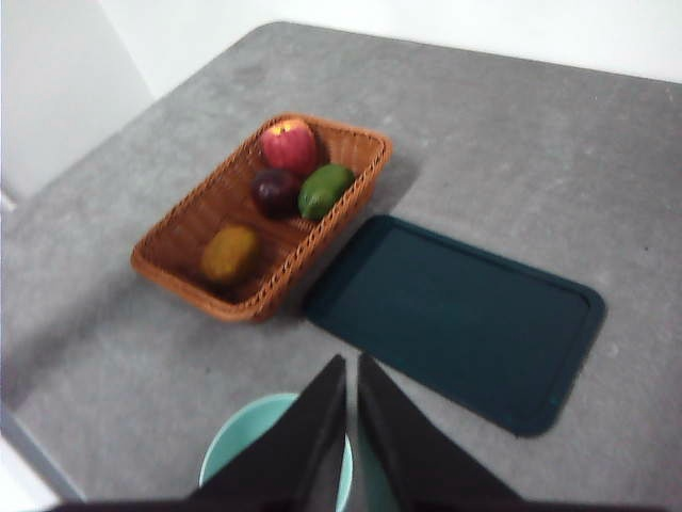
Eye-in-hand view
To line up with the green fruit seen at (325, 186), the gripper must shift left.
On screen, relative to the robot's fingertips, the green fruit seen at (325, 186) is higher.
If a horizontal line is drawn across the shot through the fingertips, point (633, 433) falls below it.
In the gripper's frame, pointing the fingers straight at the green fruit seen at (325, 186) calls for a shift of 27 millimeters to the left and 52 millimeters down.
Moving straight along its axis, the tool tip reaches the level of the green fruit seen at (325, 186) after 431 millimeters.
